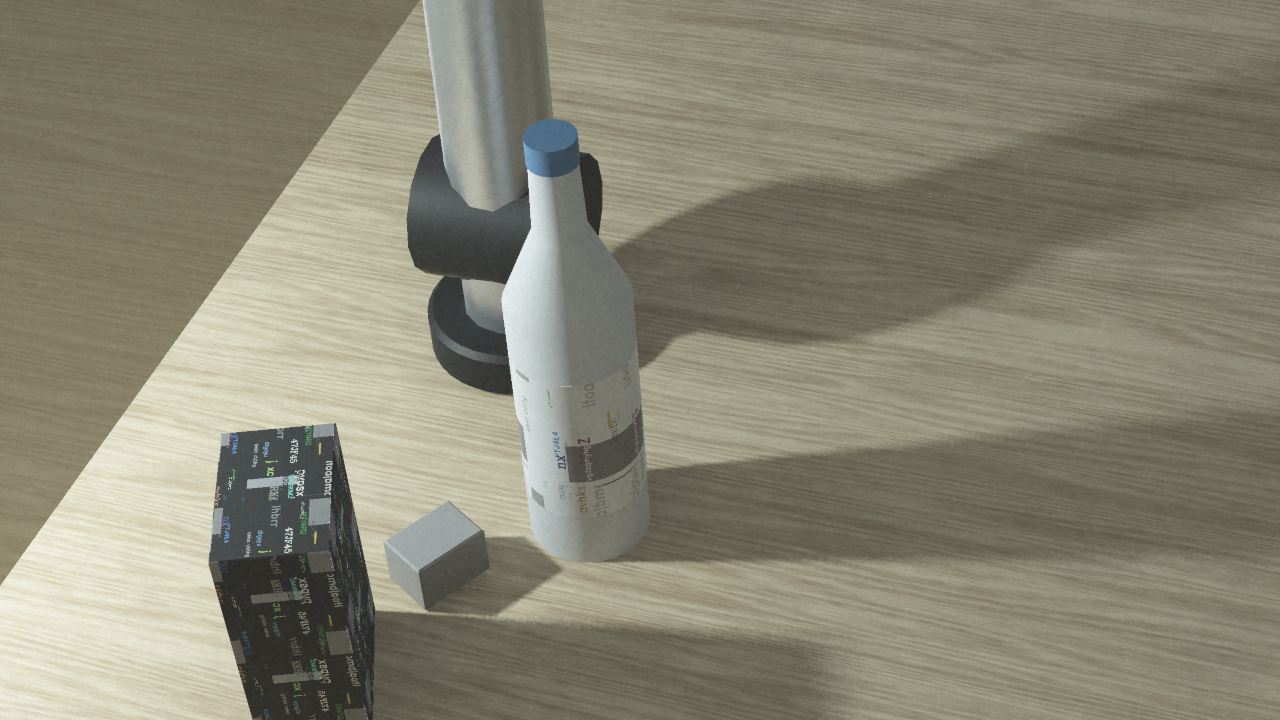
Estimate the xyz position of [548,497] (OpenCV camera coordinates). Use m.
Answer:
(-0.056, 0.084, 1.320)

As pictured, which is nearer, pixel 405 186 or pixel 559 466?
pixel 559 466

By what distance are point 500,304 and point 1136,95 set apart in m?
0.555

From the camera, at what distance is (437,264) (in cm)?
142.4

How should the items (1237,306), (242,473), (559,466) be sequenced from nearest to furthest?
(242,473) → (559,466) → (1237,306)

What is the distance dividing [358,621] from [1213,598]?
50.8 cm

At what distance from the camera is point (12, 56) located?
9.816ft

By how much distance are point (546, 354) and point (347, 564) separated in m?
0.163

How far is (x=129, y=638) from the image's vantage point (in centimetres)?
132.6

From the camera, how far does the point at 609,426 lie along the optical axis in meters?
1.278

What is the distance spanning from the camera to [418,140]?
1686 millimetres

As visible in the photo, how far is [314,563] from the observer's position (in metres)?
1.155

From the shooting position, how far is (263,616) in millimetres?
1180

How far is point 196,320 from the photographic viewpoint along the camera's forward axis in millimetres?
1543

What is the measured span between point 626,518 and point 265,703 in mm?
250

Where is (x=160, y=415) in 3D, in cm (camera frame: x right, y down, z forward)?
(-32.5, 3.8, 147.2)

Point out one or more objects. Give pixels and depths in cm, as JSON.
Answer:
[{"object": "box", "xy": [293, 575], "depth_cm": 116.0}]

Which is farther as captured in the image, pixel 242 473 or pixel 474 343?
pixel 474 343
